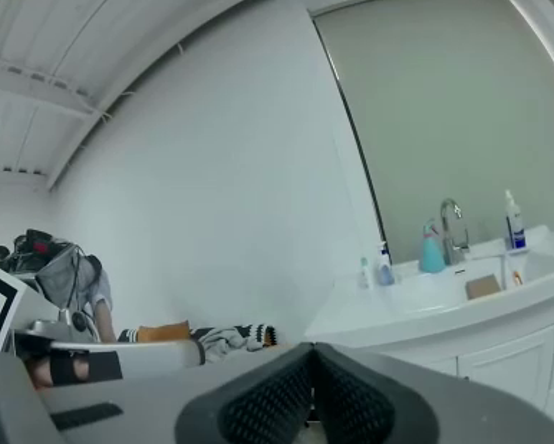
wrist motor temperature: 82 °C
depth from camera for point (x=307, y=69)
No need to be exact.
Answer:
106 cm
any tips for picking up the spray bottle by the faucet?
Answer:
Grip it around the body and keep it upright, staying clear of the trigger so it doesn't spray.
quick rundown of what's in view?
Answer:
A sink with a faucet, several bottles, a brown block-like item in the basin, white cabinet doors, some cushions and fabric, a person at the left, and the gripper's fingers.
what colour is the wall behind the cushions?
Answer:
white
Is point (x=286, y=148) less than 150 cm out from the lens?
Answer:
yes
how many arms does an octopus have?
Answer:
eight
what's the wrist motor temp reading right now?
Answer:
The wrist motor temperature is reading 82 °C.
